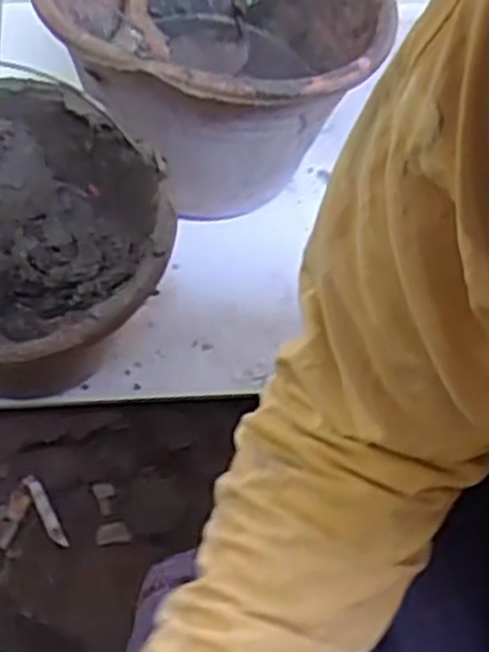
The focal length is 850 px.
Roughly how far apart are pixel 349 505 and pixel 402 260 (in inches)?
5.85

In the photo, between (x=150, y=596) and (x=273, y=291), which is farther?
(x=273, y=291)

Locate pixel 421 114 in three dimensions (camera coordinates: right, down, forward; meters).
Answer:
(0.049, -0.058, 0.240)

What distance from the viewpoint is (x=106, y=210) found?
695mm

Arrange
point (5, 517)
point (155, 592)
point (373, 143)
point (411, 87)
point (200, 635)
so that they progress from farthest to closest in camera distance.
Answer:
point (5, 517), point (155, 592), point (200, 635), point (373, 143), point (411, 87)

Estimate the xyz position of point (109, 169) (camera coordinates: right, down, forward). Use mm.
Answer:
(-109, -125, 681)

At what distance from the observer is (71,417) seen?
749 mm

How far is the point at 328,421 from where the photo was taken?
1.262 feet

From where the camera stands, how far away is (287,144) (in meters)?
0.718

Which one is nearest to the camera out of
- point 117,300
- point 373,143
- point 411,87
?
point 411,87

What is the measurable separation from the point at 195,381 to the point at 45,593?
0.248 metres

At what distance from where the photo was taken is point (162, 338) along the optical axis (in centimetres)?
73.6

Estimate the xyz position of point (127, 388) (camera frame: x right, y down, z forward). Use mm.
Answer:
(-99, 53, 711)

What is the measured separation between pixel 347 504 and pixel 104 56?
407mm

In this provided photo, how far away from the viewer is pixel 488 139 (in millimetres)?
227

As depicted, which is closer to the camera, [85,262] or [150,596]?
[150,596]

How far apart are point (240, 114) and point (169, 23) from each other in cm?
25.0

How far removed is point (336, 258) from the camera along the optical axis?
0.311 meters

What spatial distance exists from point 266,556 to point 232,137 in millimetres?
396

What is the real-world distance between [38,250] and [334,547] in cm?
38.9

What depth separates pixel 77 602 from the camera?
77.0cm

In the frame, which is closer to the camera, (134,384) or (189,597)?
(189,597)

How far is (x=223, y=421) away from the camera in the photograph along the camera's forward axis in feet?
2.481
